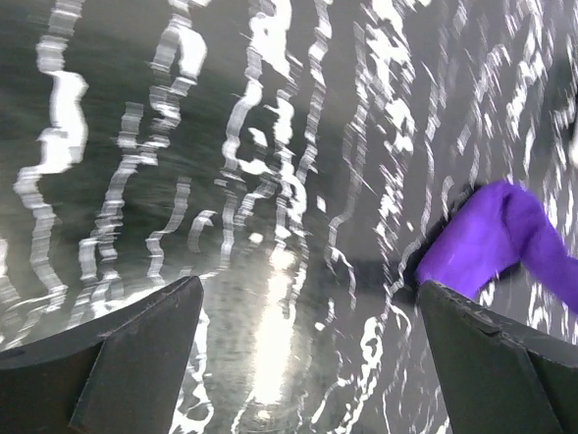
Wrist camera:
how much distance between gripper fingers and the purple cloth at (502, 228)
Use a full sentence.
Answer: The purple cloth sits 322 mm from the gripper's fingertips.
